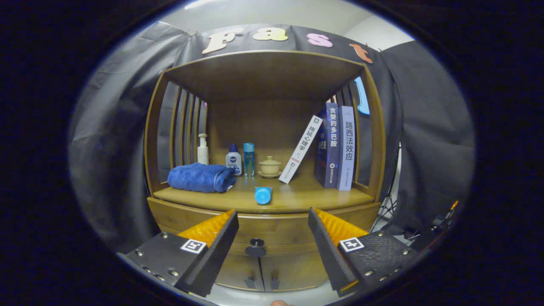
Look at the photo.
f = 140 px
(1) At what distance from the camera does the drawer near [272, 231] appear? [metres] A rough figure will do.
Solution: 0.22 metres
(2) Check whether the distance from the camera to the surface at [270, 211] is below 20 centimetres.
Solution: No
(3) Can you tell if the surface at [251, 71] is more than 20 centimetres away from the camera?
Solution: Yes
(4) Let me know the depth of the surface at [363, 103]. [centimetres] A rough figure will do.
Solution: 65 centimetres
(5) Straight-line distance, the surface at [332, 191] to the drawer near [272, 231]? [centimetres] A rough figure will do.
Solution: 19 centimetres
